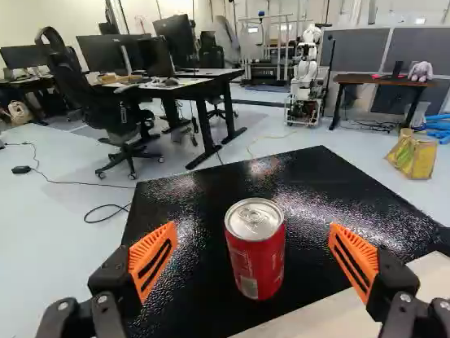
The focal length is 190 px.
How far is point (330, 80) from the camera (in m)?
2.928
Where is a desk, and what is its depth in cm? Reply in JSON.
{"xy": [184, 85], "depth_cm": 165.3}
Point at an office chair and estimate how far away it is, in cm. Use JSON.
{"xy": [119, 120], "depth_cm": 163.2}
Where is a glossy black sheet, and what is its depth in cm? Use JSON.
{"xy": [204, 309], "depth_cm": 21.2}
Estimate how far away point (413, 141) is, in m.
1.729
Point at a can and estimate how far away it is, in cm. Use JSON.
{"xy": [258, 264], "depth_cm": 17.5}
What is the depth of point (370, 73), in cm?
272.7
